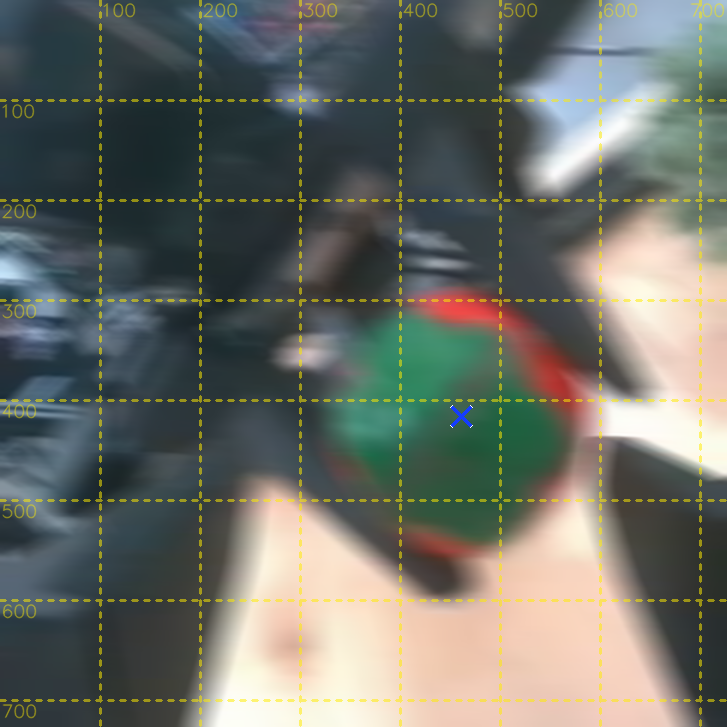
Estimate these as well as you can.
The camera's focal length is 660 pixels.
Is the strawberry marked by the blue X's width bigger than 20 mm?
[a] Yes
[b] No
a
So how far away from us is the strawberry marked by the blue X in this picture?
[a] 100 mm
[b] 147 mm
a
